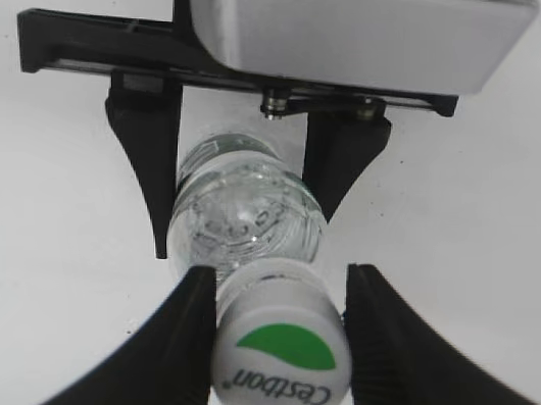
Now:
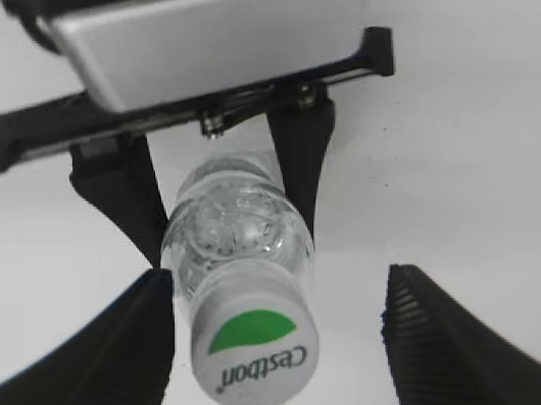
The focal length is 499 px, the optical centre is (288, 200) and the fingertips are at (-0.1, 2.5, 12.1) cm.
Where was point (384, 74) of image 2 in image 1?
[440, 114]
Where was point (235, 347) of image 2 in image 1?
[264, 353]
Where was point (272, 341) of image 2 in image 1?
[303, 368]
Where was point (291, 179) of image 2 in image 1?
[319, 183]
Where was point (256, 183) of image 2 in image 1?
[288, 176]
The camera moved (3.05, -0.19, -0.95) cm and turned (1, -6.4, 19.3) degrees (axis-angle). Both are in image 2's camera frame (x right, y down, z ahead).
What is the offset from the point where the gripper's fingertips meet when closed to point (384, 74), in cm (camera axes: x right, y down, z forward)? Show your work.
In image 1: (440, 114)
Lens distortion: small
With the camera's turn undone = (440, 114) rotated by (-1, 6.4, -19.3) degrees = (464, 63)
Shift in x = 464 − 384 = 80 px
Pixels from centre = 464 − 288 = 176 px
Depth = (focal length × move right − pixels from centre × move ahead) ÷ shift = (499 × 3.05 − 176 × (-0.95)) ÷ 80 = (1521.95 − (-167.2)) ÷ 80 = 1689.15 ÷ 80 = 21.1 cm
Right of the camera = (x − centre x) × depth ÷ focal length = (384 − 288) × 21.1 ÷ 499 = 4.1 cm
Down from the camera = (y − centre y) × depth ÷ focal length = (74 − 200) × 21.1 ÷ 499 = -5.3 cm
From the fingertips = (right, down, depth) − fingertips = (4.1, -5.3, 21.1) − (-0.1, 2.5, 12.1) = (4.2, -7.8, 9.0) cm
Would closing now pinch that exact spot? no
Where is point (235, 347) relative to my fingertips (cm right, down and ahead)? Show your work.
In image 1: (264, 353)
Lens distortion: small
With the camera's turn undone = (264, 353) rotated by (-1, 6.4, -19.3) degrees = (373, 353)
Shift in x = 373 − 235 = 138 px
Pixels from centre = 373 − 288 = 85 px
Depth = (focal length × move right − pixels from centre × move ahead) ÷ shift = (499 × 3.05 − 85 × (-0.95)) ÷ 138 = (1521.95 − (-80.75)) ÷ 138 = 1602.7 ÷ 138 = 11.6 cm
Right of the camera = (x − centre x) × depth ÷ focal length = (235 − 288) × 11.6 ÷ 499 = -1.2 cm
Down from the camera = (y − centre y) × depth ÷ focal length = (347 − 200) × 11.6 ÷ 499 = 3.4 cm
From the fingertips = (right, down, depth) − fingertips = (-1.2, 3.4, 11.6) − (-0.1, 2.5, 12.1) = (-1.1, 0.9, -0.5) cm
Would closing now pinch that exact spot? yes
